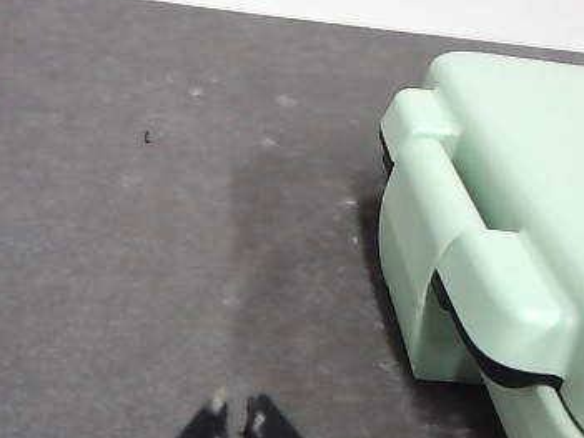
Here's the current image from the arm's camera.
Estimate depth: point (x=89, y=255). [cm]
Roughly 34 centimetres from the viewpoint.
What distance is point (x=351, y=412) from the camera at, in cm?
Depth: 29 centimetres.
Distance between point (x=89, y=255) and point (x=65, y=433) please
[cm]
About 11 centimetres.
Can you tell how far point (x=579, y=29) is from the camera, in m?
0.74 metres from the camera.
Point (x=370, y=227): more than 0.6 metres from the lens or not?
no
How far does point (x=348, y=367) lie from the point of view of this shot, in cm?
Its depth is about 31 centimetres.
